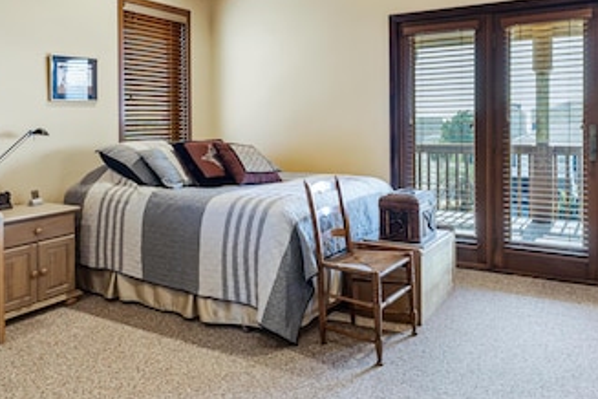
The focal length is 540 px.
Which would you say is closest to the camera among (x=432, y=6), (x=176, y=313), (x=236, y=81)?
(x=176, y=313)

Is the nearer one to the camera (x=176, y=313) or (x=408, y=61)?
(x=176, y=313)

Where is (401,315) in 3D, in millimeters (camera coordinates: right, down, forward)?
(610, 674, 3328)

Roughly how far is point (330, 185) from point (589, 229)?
1912 millimetres

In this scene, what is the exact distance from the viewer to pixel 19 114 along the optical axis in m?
3.84

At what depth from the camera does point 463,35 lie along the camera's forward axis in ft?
13.7

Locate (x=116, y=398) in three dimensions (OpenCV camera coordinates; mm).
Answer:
(-815, 869, 2533)

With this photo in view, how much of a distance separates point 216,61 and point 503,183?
119 inches

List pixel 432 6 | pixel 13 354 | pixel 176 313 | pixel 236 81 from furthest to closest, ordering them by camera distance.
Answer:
pixel 236 81 > pixel 432 6 > pixel 176 313 > pixel 13 354

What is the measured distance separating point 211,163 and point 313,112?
4.22 ft

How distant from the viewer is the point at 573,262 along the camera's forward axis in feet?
13.2

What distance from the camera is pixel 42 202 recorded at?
12.9 ft

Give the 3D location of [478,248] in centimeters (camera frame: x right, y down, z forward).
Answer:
(141, 36, 434)

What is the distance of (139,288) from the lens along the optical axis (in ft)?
12.2

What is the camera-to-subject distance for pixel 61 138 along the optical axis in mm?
4145

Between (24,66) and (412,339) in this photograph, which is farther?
(24,66)

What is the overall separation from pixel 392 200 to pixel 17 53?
282cm

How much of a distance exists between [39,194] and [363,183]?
2.35 metres

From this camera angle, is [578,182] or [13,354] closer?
[13,354]

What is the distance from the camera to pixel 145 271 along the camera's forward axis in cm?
359

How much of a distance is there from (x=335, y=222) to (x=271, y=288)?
588mm

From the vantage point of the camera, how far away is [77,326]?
3385 mm

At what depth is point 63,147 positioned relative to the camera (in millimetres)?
4165
